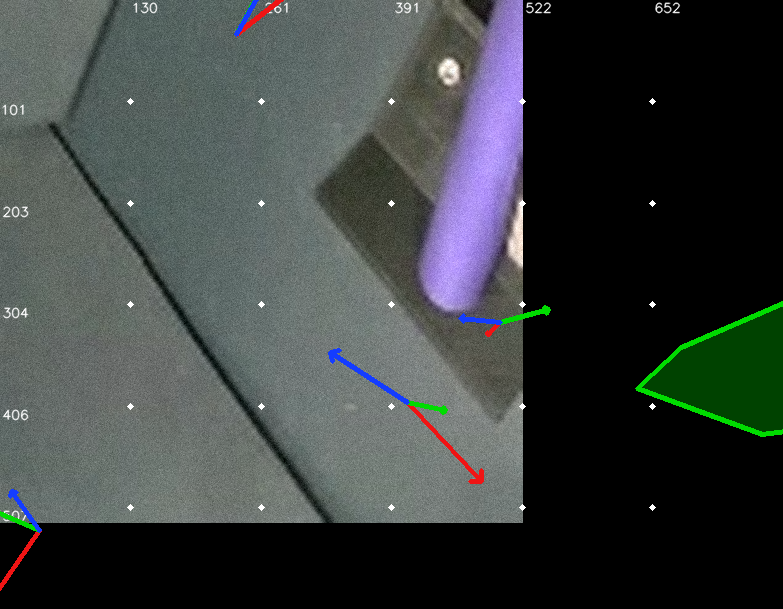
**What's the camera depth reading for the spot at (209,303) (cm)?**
Somewhere near 47.7 cm.

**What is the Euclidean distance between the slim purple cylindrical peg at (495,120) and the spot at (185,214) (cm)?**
About 24.4 cm.

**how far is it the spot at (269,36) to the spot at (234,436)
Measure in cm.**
Roughly 17.4 cm in a straight line.

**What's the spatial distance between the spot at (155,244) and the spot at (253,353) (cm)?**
Estimated: 8.5 cm.

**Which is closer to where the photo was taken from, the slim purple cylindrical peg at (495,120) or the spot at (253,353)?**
The slim purple cylindrical peg at (495,120).

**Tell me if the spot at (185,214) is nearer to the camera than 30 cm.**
No

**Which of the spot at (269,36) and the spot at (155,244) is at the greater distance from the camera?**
It would be the spot at (155,244).

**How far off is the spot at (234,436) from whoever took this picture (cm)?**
The camera is 45.7 cm from the spot at (234,436).

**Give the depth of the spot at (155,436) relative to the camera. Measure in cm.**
The depth is 46.0 cm.

